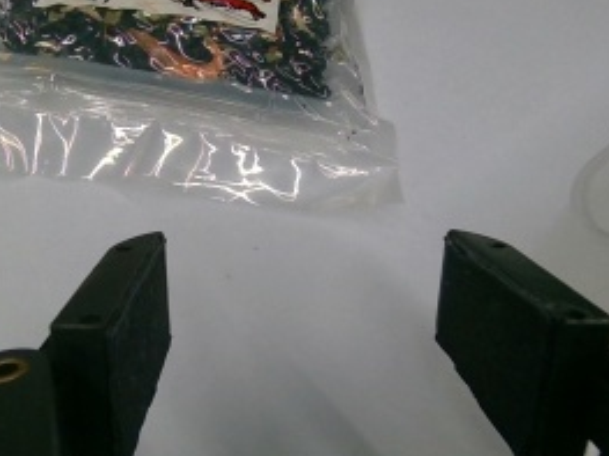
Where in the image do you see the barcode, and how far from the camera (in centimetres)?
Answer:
Not found.
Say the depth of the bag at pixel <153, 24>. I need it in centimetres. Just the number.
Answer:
19.6
